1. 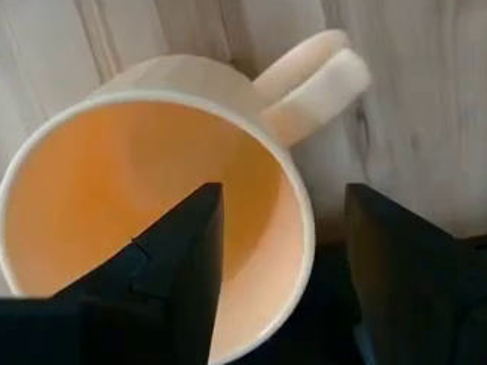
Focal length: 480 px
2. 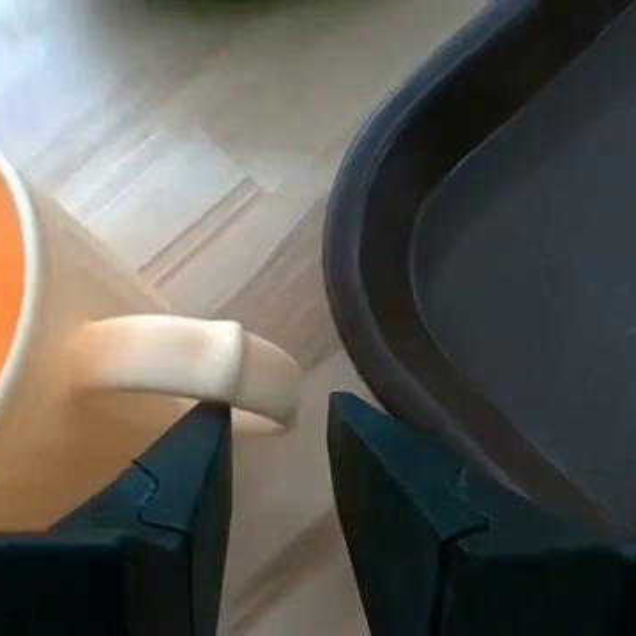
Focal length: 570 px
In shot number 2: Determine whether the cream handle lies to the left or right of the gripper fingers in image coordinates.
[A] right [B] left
B

